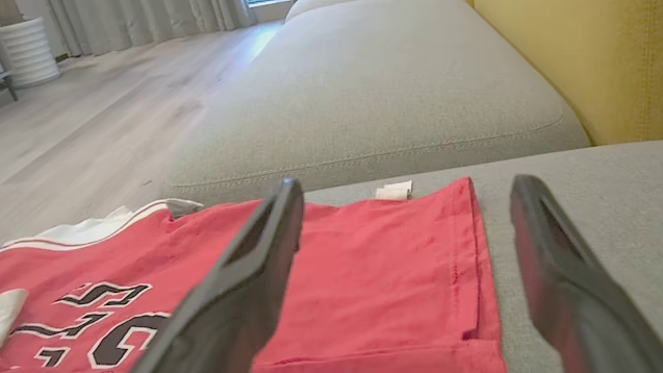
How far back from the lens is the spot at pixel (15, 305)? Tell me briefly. Somewhere near 36.0 centimetres.
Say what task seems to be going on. Probably folding clothing on a sofa
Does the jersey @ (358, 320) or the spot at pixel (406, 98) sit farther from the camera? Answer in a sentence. The spot at pixel (406, 98), it's more distant.
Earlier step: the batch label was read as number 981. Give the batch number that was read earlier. 981
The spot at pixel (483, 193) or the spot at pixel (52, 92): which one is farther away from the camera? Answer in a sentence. My answer is the spot at pixel (52, 92).
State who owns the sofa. Can't tell from the photo
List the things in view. Red jersey, grey and yellow sofa, two gripper fingers, grey curtain, white ribbed pot, wood-look floor
